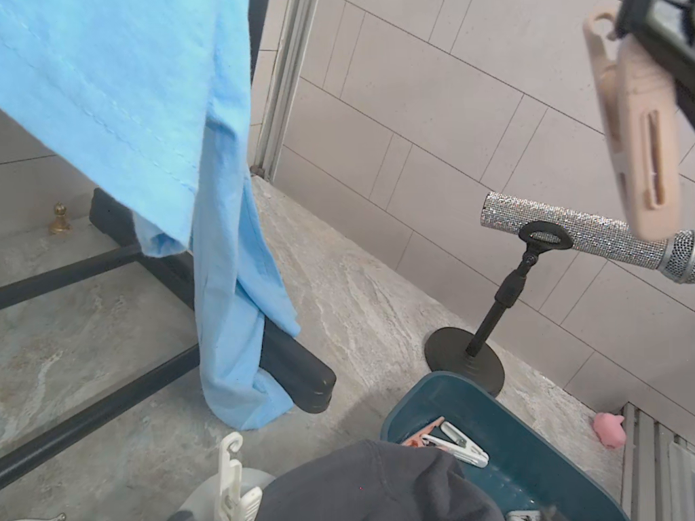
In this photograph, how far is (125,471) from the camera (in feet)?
1.223

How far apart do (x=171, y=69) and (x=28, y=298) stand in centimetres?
41.7

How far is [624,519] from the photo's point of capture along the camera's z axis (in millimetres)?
412

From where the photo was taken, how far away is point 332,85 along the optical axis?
77.2 cm

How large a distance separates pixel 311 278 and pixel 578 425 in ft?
1.313

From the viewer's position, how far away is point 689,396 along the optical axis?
0.625m

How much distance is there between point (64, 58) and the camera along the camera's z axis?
13.4cm

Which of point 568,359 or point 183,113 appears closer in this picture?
point 183,113

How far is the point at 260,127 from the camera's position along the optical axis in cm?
82.2

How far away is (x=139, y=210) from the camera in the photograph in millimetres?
144

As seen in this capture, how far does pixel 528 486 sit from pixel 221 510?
13.89 inches

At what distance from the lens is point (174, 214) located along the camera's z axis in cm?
15.0

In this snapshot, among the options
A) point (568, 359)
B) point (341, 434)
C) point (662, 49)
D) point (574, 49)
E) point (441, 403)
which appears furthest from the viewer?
point (568, 359)

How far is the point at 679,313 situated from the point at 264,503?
610 mm

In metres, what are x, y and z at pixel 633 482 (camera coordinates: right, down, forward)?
(0.349, 0.254, 0.533)

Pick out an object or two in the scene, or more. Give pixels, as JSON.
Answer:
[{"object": "peach clothespin", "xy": [640, 134]}]

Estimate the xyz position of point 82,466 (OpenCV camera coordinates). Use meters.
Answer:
(-0.206, 0.151, 0.365)

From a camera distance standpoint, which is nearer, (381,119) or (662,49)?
(662,49)
